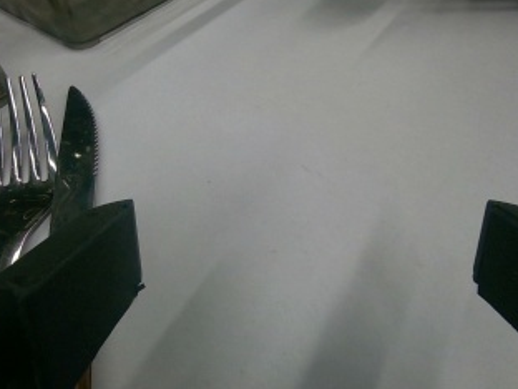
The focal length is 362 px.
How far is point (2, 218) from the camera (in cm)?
12.6
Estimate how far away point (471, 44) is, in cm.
24.1
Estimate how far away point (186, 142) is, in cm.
16.0
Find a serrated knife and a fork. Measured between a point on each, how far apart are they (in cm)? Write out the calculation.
Serrated knife: pixel (75, 168), depth ≈ 14.0 cm
Fork: pixel (17, 182), depth ≈ 13.6 cm
Gap across the image ≈ 2.0 cm
Depth gap = 14.0 - 13.6 = 0.4 cm
Total distance = √(gap across the image² + depth gap²) = √(2.0² + 0.4²) = 2.0 cm
